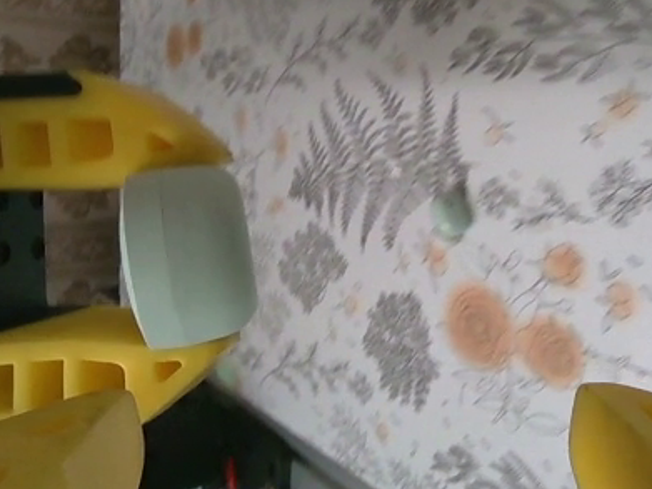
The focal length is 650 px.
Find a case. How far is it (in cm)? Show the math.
Location: (185, 256)
Opposite edges: (174, 168), (197, 344)
Apparent span = sqrt((197 - 174)**2 + (344 - 168)**2) = 177 px
True span ~ 3.7 cm
Distance from the camera = focal length * true span / apparent span = 650 * 3.7 / 177 = 13.6 cm
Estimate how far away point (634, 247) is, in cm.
24.5
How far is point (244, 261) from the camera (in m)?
0.140
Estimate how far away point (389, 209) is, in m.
0.355
